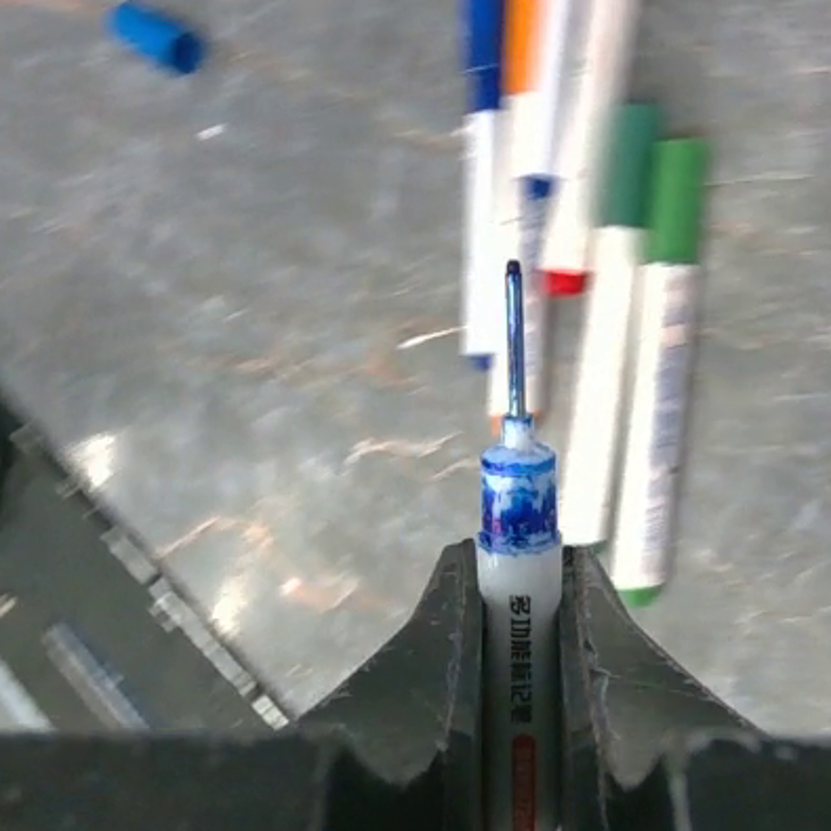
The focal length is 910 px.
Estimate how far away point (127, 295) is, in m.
0.346
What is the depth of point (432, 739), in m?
0.074
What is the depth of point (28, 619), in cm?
41.0
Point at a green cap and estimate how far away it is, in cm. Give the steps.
Pixel: (682, 154)
Opposite edges: (672, 261), (682, 139)
Size in the image = sqrt((682 - 672)^2 + (261 - 139)^2) = 122 px
Physical size ≈ 2.9 cm
Distance = focal length * physical size / size in the image = 910 * 2.9 / 122 = 21.6 cm
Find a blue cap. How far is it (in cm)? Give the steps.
Pixel: (144, 26)
Opposite edges: (113, 8), (201, 63)
Size in the image = sqrt((201 - 113)^2 + (63 - 8)^2) = 104 px
Physical size ≈ 3.5 cm
Distance = focal length * physical size / size in the image = 910 * 3.5 / 104 = 30.6 cm
